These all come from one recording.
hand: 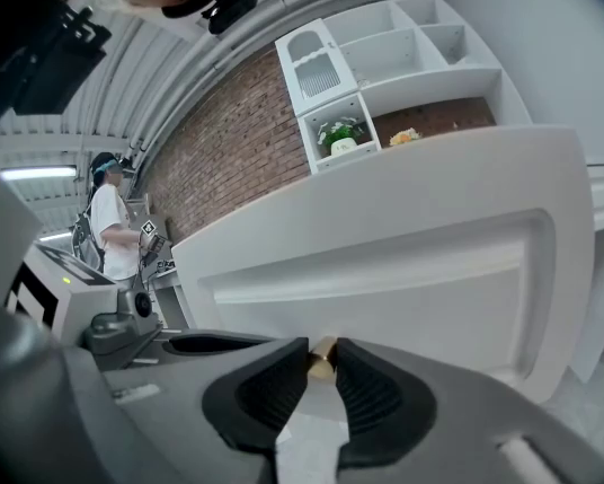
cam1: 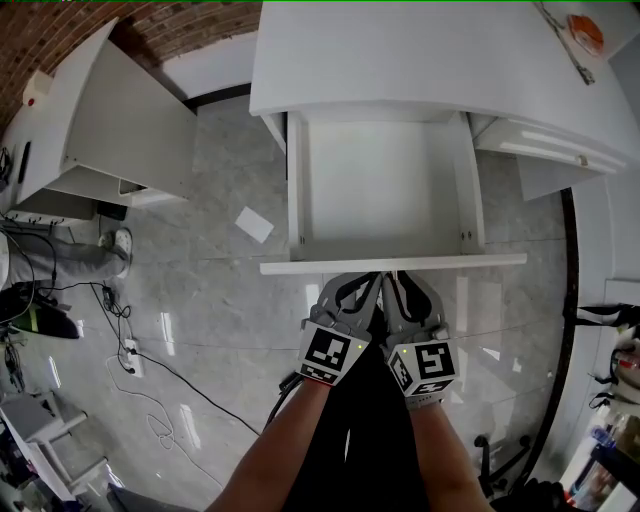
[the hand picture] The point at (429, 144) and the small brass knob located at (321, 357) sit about 13.6 centimeters from each other.
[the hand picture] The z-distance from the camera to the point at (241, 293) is 13.9 centimeters.
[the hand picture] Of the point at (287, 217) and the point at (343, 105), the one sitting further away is the point at (343, 105).
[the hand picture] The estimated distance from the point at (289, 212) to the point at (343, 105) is 80.7 centimeters.
